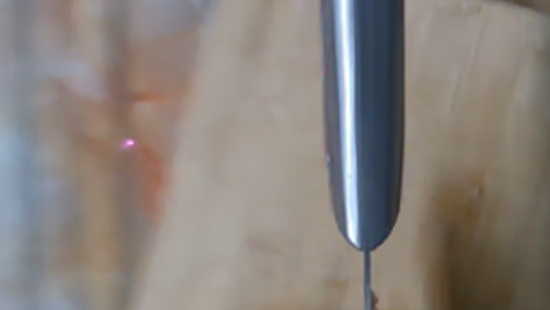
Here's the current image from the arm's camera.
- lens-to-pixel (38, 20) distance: 0.345 m
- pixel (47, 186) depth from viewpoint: 0.345 m
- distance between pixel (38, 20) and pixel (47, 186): 0.067 m
